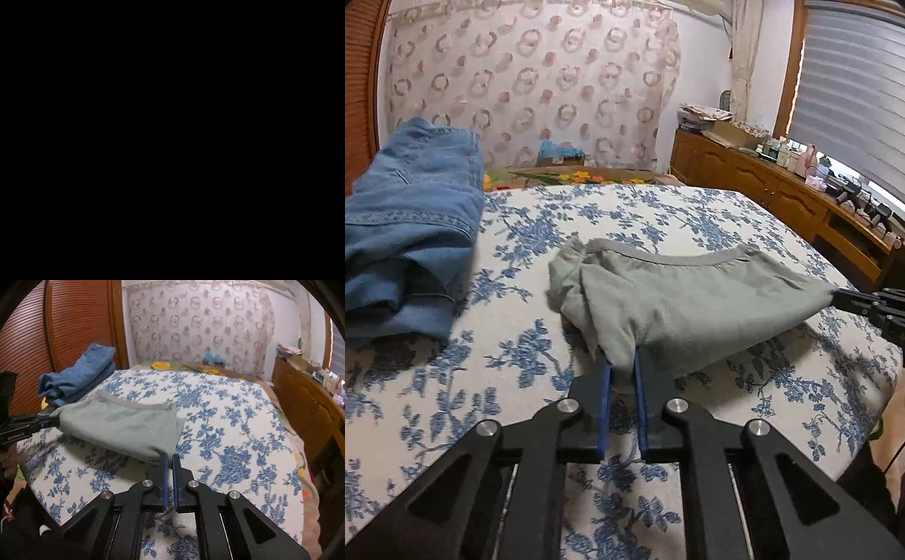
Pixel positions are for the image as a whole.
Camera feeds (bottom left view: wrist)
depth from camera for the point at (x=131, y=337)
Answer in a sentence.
From the viewpoint of this photo, the point at (x=131, y=337) is 187.7 cm away.
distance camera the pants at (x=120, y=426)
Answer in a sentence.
The camera sees the pants at (x=120, y=426) at a depth of 17.8 cm.
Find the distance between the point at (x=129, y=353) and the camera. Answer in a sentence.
Relative to the camera, the point at (x=129, y=353) sits at a depth of 207.3 cm.
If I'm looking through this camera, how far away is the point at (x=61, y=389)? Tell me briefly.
The camera depth at the point at (x=61, y=389) is 25.6 cm.
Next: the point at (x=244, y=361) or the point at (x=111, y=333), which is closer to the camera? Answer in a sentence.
Measured from the camera, the closer of the point at (x=244, y=361) and the point at (x=111, y=333) is the point at (x=111, y=333).
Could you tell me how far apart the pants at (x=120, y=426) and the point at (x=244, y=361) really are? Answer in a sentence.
The straight-line distance between the pants at (x=120, y=426) and the point at (x=244, y=361) is 204.7 cm.
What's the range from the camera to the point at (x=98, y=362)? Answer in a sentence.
Relative to the camera, the point at (x=98, y=362) sits at a depth of 34.3 cm.
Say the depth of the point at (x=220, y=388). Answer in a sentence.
In this image, the depth of the point at (x=220, y=388) is roughly 31.6 cm.
